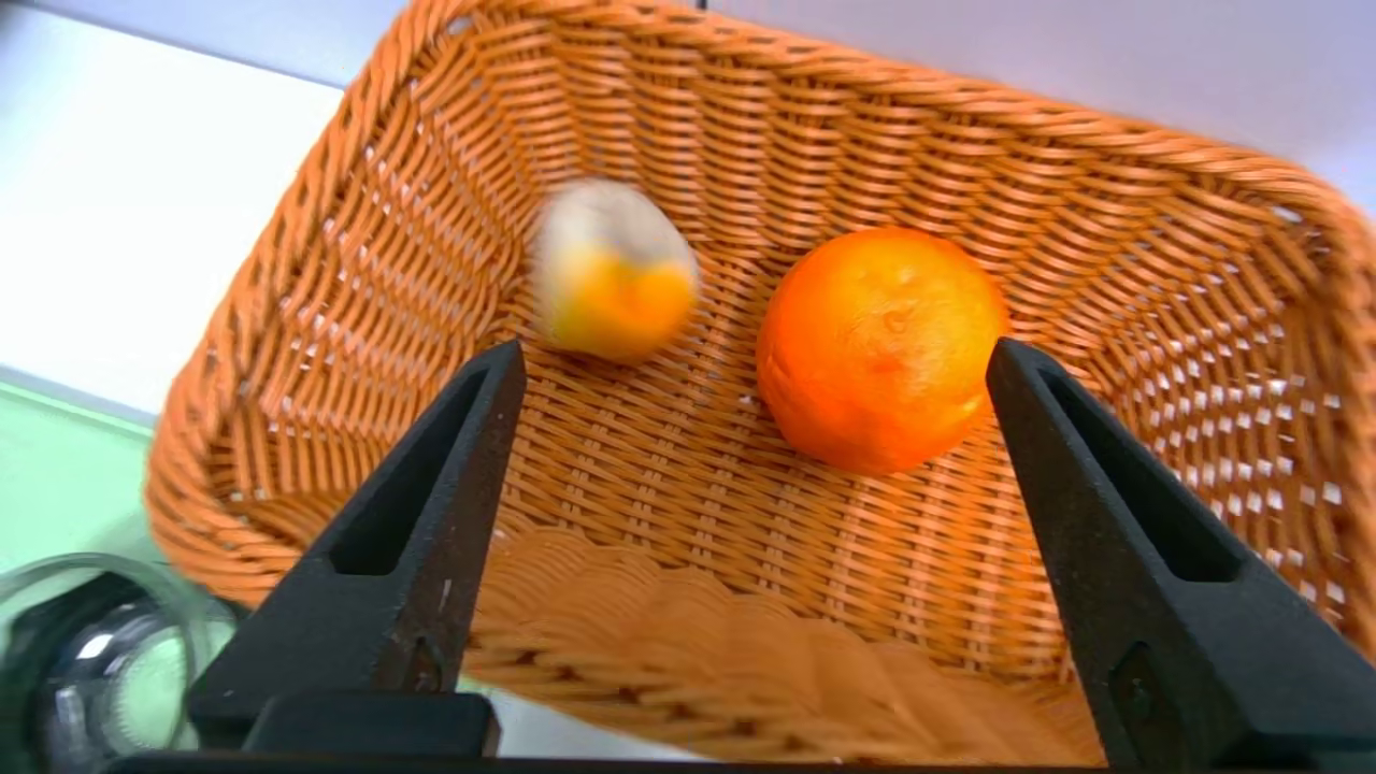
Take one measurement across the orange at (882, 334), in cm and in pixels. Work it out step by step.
Real size: about 7.0 cm
Endpoints: (850, 470), (907, 231)
Apparent size = sqrt((907 - 850)^2 + (470 - 231)^2) = 246 px
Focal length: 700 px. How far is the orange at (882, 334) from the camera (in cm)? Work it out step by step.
Depth = focal length * real size / apparent size = 700 * 7.0 / 246 = 19.9 cm
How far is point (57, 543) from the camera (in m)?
0.242
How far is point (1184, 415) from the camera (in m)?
0.221
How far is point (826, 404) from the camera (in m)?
0.190
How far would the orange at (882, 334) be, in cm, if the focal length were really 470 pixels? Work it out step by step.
Depth = focal length * real size / apparent size = 470 * 7.0 / 246 = 13.4 cm
